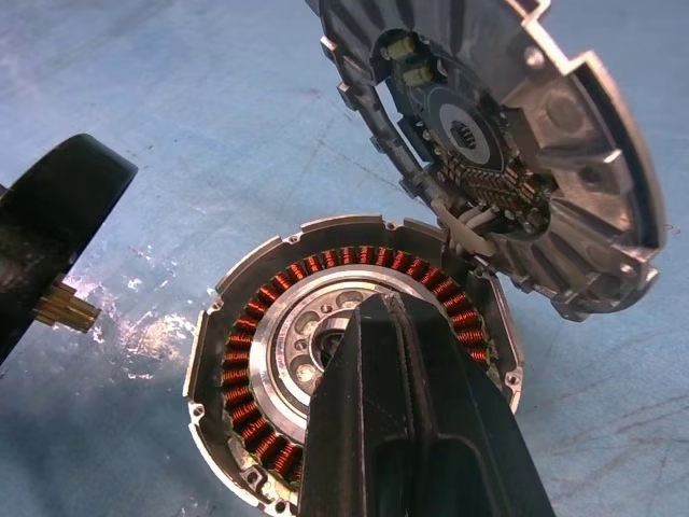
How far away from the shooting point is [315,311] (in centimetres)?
13.3

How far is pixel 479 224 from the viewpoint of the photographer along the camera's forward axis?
0.107m

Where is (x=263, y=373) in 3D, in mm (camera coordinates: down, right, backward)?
(33, -22, -125)

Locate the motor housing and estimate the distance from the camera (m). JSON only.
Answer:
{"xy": [299, 336], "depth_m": 0.129}

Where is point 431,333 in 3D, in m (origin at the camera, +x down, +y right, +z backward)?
(0.013, 0.017, -0.077)

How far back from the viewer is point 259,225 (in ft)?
0.662

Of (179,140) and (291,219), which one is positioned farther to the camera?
(179,140)

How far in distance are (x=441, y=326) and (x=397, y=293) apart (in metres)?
0.016

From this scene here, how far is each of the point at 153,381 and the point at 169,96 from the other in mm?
211

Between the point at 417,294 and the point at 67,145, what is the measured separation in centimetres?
9.8

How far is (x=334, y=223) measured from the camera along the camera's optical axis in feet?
0.481

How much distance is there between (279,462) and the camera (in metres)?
0.110

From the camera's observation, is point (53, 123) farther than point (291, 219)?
Yes

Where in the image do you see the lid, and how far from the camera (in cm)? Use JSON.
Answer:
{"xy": [506, 150], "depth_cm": 8.0}

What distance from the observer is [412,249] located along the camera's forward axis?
14.3cm

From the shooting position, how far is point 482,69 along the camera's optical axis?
0.217 feet

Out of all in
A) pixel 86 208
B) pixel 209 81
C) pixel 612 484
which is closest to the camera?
pixel 86 208

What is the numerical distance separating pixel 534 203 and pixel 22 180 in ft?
0.344

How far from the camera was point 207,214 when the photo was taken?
0.212 metres
